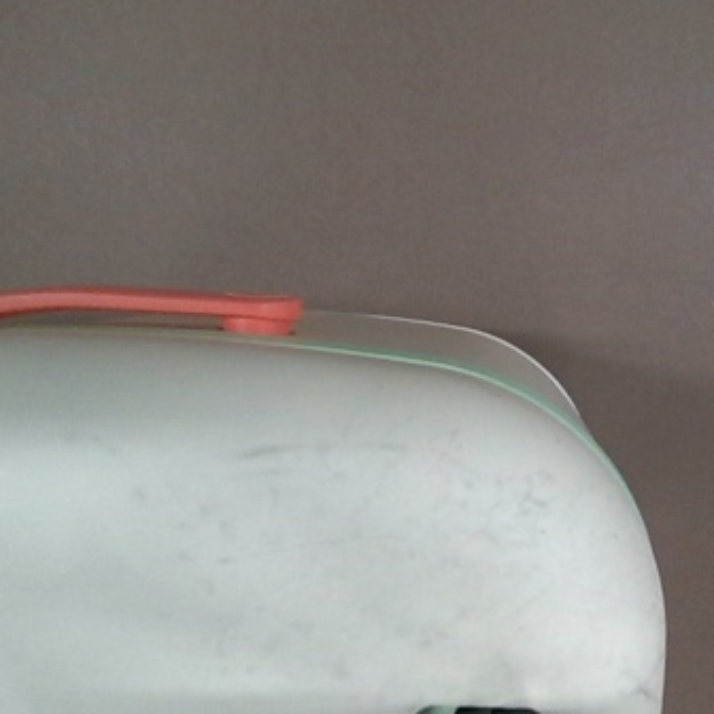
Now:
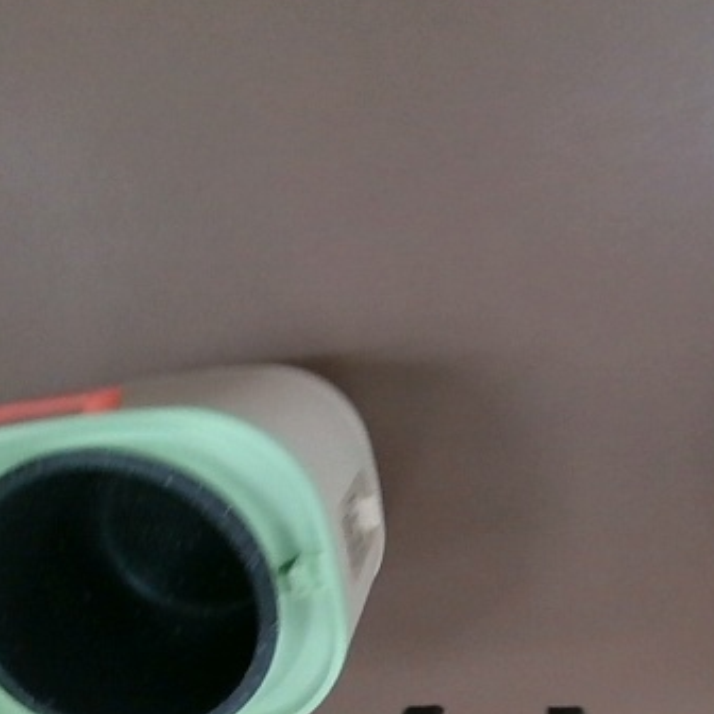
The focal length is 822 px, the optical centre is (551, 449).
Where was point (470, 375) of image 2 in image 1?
out of view
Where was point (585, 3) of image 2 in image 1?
out of view
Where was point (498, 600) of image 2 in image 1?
out of view
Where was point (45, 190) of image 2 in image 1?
out of view
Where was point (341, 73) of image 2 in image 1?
out of view
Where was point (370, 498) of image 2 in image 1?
hidden
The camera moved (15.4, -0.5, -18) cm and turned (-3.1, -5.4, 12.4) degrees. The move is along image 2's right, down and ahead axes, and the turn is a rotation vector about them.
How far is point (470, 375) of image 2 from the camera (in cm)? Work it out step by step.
Same point in image 1: out of view, so can't triangulate
Estimated depth ≈ 50.2 cm
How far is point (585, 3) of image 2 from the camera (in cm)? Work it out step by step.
Same point in image 1: out of view, so can't triangulate
Estimated depth ≈ 44.7 cm
